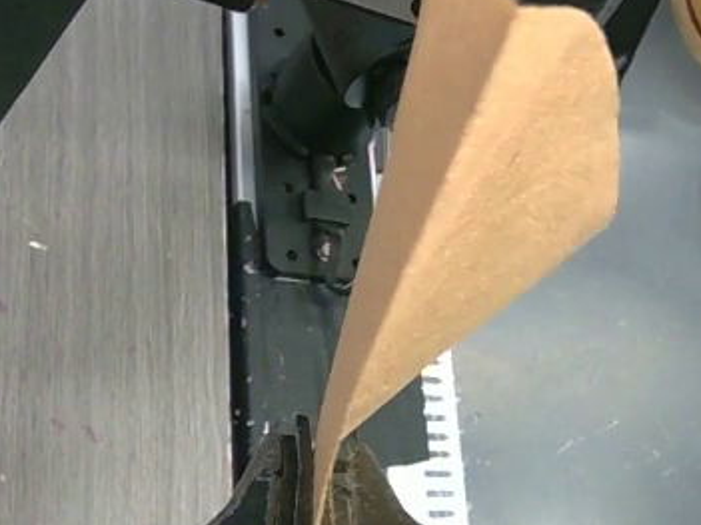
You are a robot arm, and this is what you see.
(1) camera to pixel (114, 460) distance pls
A) 687mm
B) 2091mm
C) 1199mm
D) 394mm
Solution: D)
(2) What is the distance between the camera and pixel (186, 386)?
A) 207mm
B) 866mm
C) 101mm
D) 424mm
Solution: D)
(3) Depth estimate for pixel (612, 250), please.
A) 2028mm
B) 3715mm
C) 1107mm
D) 604mm
Solution: D)
(4) Measure pixel (54, 506) to pixel (114, 460), straight line.
A) 34mm
B) 66mm
Solution: A)
